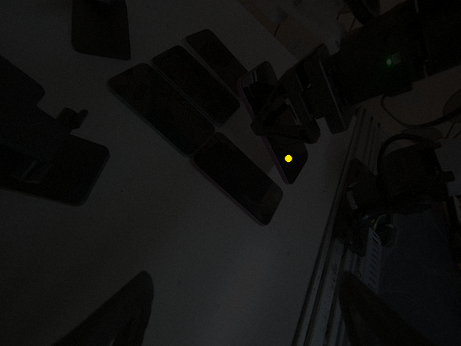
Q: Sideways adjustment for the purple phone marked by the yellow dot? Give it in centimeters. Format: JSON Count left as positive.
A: {"left_cm": -6.0}
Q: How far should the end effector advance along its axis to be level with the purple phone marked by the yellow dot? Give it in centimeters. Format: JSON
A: {"answer_cm": 18.3}
